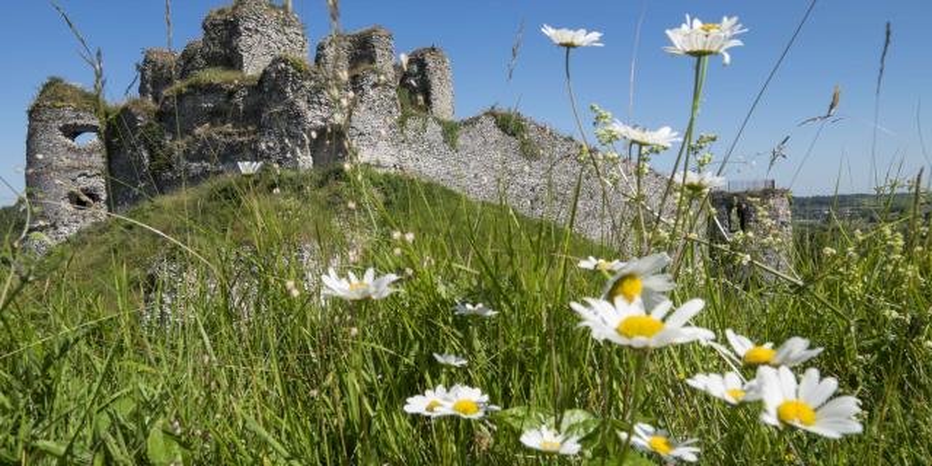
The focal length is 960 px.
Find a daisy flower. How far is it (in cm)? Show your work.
Location: (641, 322)
Endpoints: (570, 306), (714, 334)
Size in the image = sqrt((714 - 570)^2 + (334 - 306)^2) = 147 px
Real size ≈ 5.0 cm
Distance = focal length * real size / size in the image = 960 * 5.0 / 147 = 32.7 cm
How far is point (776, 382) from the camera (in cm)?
32.5
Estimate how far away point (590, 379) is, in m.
0.355
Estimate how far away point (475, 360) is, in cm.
35.5
